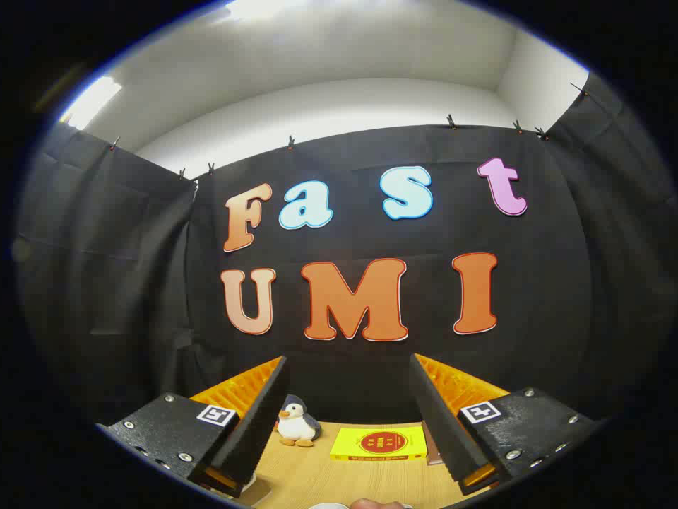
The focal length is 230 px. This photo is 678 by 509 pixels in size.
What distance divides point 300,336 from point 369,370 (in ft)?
0.910

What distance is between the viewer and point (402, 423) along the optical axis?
51.1 cm

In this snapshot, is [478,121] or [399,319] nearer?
[399,319]

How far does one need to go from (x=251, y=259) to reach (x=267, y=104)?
1.374 meters

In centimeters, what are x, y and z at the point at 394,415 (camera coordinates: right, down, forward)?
(18.0, 61.5, 58.0)

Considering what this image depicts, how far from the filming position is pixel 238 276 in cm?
93.2

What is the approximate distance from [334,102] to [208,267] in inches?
51.11

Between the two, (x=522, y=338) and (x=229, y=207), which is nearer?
(x=522, y=338)

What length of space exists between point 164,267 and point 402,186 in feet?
3.991

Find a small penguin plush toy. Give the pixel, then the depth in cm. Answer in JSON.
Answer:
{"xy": [299, 423], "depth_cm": 46.7}

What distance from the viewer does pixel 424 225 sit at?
0.718 m

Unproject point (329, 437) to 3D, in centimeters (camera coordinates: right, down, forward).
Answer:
(-3.8, 63.4, 49.0)

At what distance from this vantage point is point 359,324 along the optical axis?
704 mm

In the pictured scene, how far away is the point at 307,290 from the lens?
79.7 cm

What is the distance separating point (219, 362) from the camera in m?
0.889

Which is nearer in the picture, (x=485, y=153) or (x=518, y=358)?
(x=518, y=358)

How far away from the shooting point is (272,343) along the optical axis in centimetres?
79.7

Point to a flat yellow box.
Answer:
[380, 443]

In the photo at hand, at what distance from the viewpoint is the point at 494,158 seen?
0.686 metres
